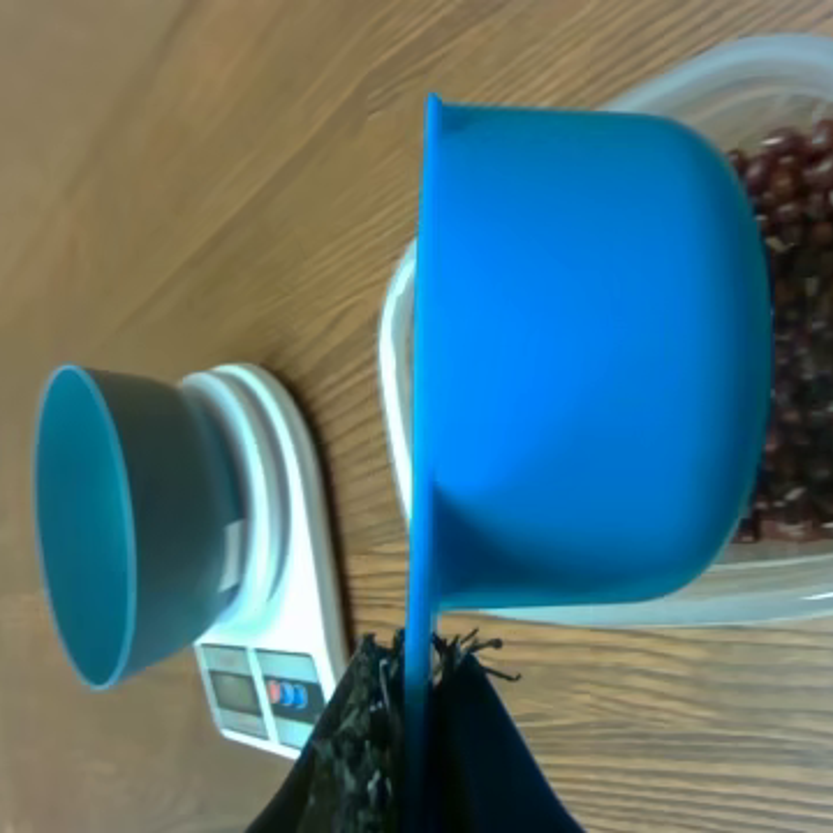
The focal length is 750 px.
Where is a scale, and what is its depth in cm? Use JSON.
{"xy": [274, 649], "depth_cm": 40.7}
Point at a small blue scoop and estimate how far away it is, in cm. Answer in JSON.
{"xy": [593, 359], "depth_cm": 9.4}
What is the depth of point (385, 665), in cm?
8.5
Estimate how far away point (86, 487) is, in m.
0.46
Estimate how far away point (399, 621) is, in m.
0.36
